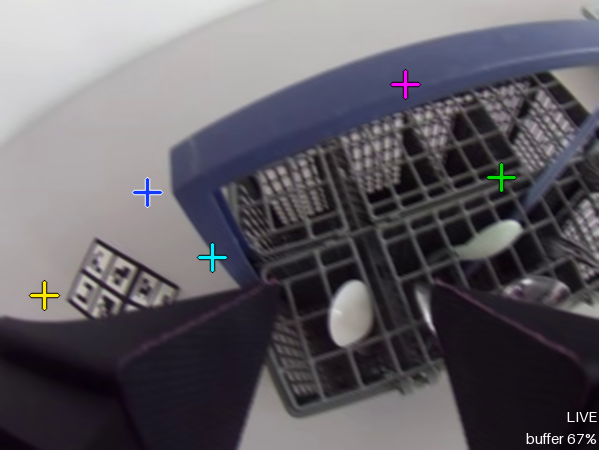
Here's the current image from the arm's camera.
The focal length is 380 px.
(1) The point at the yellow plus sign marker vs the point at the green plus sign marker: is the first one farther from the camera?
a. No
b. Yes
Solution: b
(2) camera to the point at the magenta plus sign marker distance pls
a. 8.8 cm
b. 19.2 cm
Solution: a
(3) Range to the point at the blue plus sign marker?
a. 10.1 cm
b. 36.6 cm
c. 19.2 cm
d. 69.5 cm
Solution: b
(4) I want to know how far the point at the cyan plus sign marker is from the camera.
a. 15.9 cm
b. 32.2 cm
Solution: b
